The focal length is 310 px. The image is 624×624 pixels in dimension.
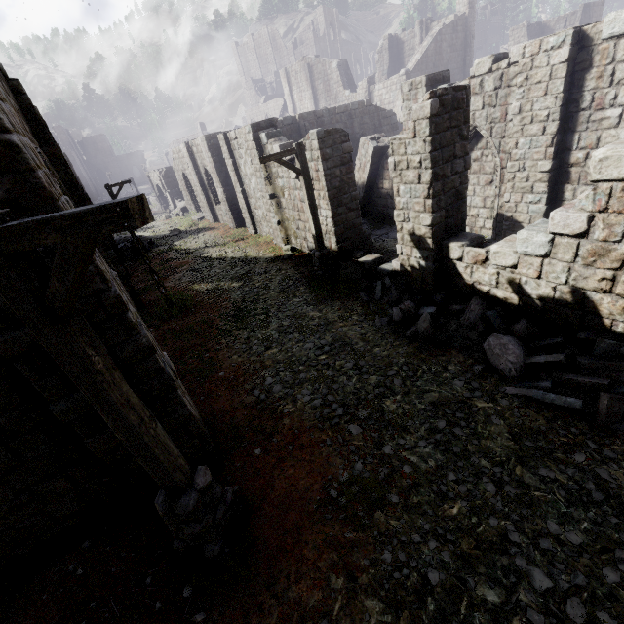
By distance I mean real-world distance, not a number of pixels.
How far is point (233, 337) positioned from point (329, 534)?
640 centimetres

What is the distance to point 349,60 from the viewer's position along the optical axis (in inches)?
2657

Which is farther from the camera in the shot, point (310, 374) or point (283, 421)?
point (310, 374)

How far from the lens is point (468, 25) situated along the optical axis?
3075cm

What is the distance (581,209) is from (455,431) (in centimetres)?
433

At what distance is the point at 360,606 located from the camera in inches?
145

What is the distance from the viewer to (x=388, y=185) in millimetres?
15789

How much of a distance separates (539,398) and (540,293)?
224 centimetres

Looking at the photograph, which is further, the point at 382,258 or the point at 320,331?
the point at 382,258

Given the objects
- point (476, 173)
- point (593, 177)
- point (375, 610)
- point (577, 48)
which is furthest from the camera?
point (476, 173)

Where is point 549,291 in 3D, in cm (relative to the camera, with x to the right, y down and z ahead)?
(480, -42, 631)

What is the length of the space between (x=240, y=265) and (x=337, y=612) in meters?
13.8

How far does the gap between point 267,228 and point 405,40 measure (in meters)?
34.6

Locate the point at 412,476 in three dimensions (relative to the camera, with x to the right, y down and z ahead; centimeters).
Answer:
(155, 253, 480)

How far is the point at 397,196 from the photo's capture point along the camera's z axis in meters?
8.28

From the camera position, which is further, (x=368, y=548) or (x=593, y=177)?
(x=593, y=177)

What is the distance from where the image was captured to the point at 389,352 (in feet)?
25.1

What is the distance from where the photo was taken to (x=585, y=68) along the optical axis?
8078 millimetres

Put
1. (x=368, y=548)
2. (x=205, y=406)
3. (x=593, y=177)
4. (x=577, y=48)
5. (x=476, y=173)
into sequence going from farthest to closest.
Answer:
(x=476, y=173) > (x=577, y=48) > (x=205, y=406) > (x=593, y=177) > (x=368, y=548)

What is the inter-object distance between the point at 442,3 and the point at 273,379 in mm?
81267

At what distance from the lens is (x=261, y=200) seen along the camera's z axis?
16.7 metres

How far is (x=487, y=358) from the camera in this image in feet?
22.2

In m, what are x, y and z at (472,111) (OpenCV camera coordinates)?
(5.59, -6.99, 10.88)
